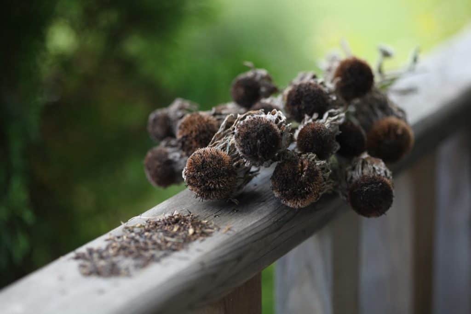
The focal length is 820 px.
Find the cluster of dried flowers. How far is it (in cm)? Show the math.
Position in the image: (289, 136)
Opposite edges: (146, 155), (410, 127)
Size in the image = sqrt((410 - 146)^2 + (155 - 127)^2) = 265 px
True size ≈ 13.2 cm
Depth = focal length * true size / size in the image = 820 * 13.2 / 265 = 40.8 cm
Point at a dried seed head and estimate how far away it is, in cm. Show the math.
Position in the image: (369, 186)
Opposite edges: (364, 155), (375, 216)
Size in the image = sqrt((375 - 364)^2 + (216 - 155)^2) = 62 px
True size ≈ 3.0 cm
Depth = focal length * true size / size in the image = 820 * 3.0 / 62 = 39.7 cm
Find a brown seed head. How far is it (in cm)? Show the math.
Position in the image: (297, 181)
Opposite edges: (271, 180), (324, 184)
Size in the image = sqrt((324 - 271)^2 + (184 - 180)^2) = 53 px
True size ≈ 2.4 cm
Depth = focal length * true size / size in the image = 820 * 2.4 / 53 = 37.1 cm
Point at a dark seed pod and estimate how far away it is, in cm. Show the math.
Position in the image: (218, 166)
Opposite edges: (205, 199), (236, 119)
Size in the image = sqrt((236 - 205)^2 + (199 - 119)^2) = 86 px
True size ≈ 3.9 cm
Depth = focal length * true size / size in the image = 820 * 3.9 / 86 = 37.2 cm
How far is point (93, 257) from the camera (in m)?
0.330
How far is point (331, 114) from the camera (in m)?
0.407
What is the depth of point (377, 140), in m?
0.442
